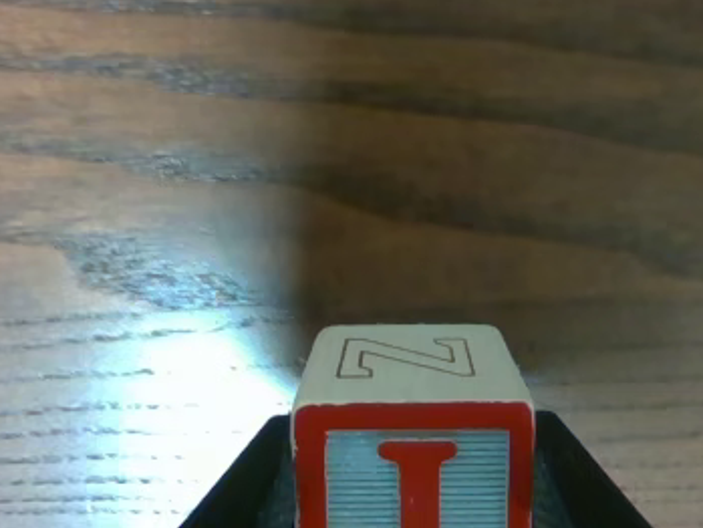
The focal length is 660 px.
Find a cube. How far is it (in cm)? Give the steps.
Position in the image: (415, 408)
Edge pixels: (295, 458), (532, 458)
Span in pixels = 532 − 295 = 237 px
Actual span ≈ 2.9 cm
Distance = focal length × actual span / span in pixels = 660 × 2.9 / 237 = 8.1 cm
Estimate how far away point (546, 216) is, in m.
0.11
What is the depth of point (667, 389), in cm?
11.3
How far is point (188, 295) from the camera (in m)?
0.11
